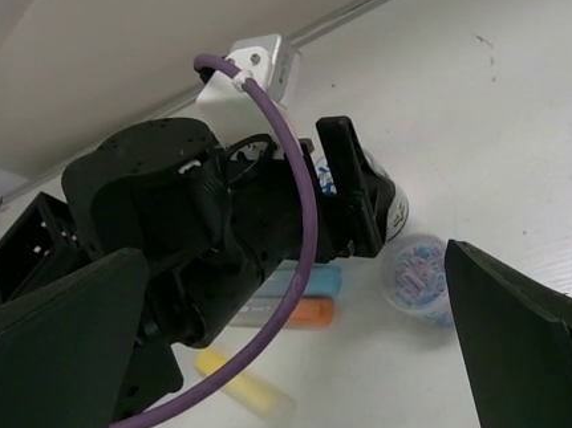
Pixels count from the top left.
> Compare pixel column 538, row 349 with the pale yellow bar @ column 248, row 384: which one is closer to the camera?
pixel column 538, row 349
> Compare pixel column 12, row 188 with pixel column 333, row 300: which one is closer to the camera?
pixel column 333, row 300
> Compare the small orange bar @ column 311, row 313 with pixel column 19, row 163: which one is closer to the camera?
small orange bar @ column 311, row 313
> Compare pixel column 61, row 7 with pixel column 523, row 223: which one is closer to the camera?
pixel column 523, row 223
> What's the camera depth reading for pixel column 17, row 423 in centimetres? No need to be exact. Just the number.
9
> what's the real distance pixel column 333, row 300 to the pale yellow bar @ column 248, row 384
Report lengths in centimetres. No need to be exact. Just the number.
11
